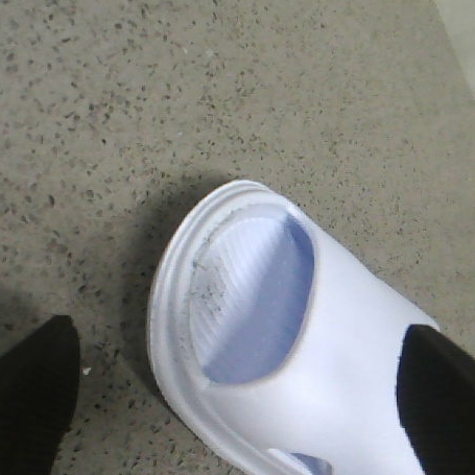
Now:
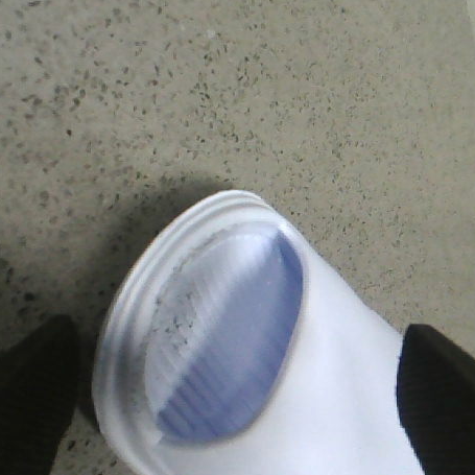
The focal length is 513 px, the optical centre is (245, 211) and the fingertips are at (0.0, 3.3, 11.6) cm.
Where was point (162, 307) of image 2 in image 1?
[197, 272]
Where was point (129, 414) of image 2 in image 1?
[180, 362]
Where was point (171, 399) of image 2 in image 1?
[212, 356]
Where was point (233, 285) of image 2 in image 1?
[253, 263]
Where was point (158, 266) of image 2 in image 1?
[189, 239]
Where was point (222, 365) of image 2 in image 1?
[251, 333]
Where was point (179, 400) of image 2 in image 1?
[218, 357]
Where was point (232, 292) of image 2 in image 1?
[253, 270]
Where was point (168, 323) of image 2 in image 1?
[203, 290]
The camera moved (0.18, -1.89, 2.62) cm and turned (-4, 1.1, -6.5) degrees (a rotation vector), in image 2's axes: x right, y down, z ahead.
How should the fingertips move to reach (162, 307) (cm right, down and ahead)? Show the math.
Same point in image 1: (197, 272)
Lens distortion: small
Without the rotation = (197, 272) rotated by (4, -1.1, 6.5) degrees = (183, 230)
Shift in y = 230 − 307 = -77 px
Pixels from centre = 230 − 211 = 19 px
Depth = (focal length × move down − pixels from centre × move ahead) ÷ shift = (513 × (-1.89) − 19 × 2.62) ÷ (-77) = (-969.57 − 49.78) ÷ (-77) = -1019.35 ÷ (-77) = 13.2 cm
Right of the camera = (x − centre x) × depth ÷ focal length = (162 − 245) × 13.2 ÷ 513 = -2.1 cm
Down from the camera = (y − centre y) × depth ÷ focal length = (307 − 211) × 13.2 ÷ 513 = 2.5 cm
From the fingertips = (right, down, depth) − fingertips = (-2.1, 2.5, 13.2) − (0.0, 3.3, 11.6) = (-2.1, -0.8, 1.6) cm
Would closing now pinch that exact spot? no
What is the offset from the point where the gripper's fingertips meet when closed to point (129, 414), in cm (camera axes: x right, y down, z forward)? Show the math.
Same point in image 1: (180, 362)
Lens distortion: small
Without the rotation = (180, 362) rotated by (4, -1.1, 6.5) degrees = (157, 316)
Shift in y = 316 − 414 = -98 px
Pixels from centre = 316 − 211 = 105 px
Depth = (focal length × move down − pixels from centre × move ahead) ÷ shift = (513 × (-1.89) − 105 × 2.62) ÷ (-98) = (-969.57 − 275.1) ÷ (-98) = -1244.67 ÷ (-98) = 12.7 cm
Right of the camera = (x − centre x) × depth ÷ focal length = (129 − 245) × 12.7 ÷ 513 = -2.9 cm
Down from the camera = (y − centre y) × depth ÷ focal length = (414 − 211) × 12.7 ÷ 513 = 5.0 cm
From the fingertips = (right, down, depth) − fingertips = (-2.9, 5.0, 12.7) − (0.0, 3.3, 11.6) = (-2.9, 1.7, 1.1) cm
Would closing now pinch that exact spot? no
